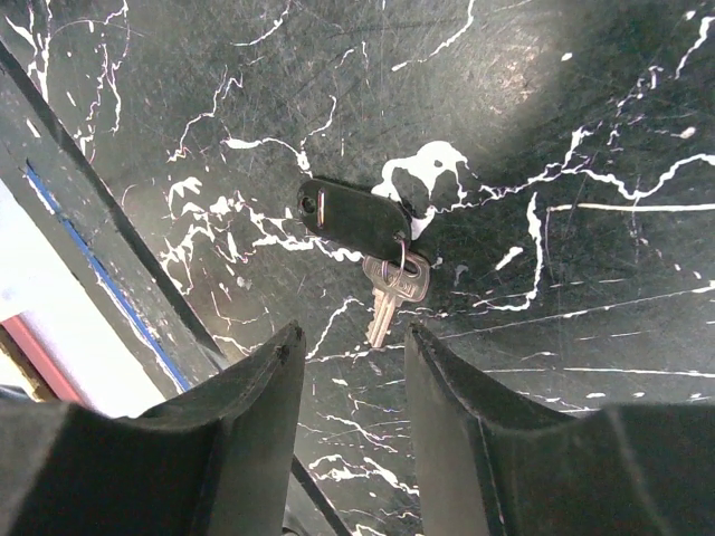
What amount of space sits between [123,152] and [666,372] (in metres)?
0.247

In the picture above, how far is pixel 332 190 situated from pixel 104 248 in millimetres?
231

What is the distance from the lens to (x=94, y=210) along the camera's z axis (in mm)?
289

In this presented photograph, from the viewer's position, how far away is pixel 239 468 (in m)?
0.070

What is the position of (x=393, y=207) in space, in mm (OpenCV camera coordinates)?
(11, -21, 140)

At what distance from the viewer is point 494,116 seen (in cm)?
11.2

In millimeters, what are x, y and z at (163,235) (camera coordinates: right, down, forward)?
(-108, -21, 241)

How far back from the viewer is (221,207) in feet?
0.651

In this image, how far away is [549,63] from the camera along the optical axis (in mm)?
99

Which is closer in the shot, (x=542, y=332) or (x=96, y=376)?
(x=542, y=332)

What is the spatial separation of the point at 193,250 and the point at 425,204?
0.473 feet

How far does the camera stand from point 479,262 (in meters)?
0.136

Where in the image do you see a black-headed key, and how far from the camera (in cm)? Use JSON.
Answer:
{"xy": [355, 218], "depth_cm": 15.0}

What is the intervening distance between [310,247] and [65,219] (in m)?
0.242

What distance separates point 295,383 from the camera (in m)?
0.126

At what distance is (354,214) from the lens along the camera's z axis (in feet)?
0.490

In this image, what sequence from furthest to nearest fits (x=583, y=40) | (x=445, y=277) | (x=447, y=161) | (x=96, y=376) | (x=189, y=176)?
(x=96, y=376) > (x=189, y=176) > (x=445, y=277) > (x=447, y=161) > (x=583, y=40)
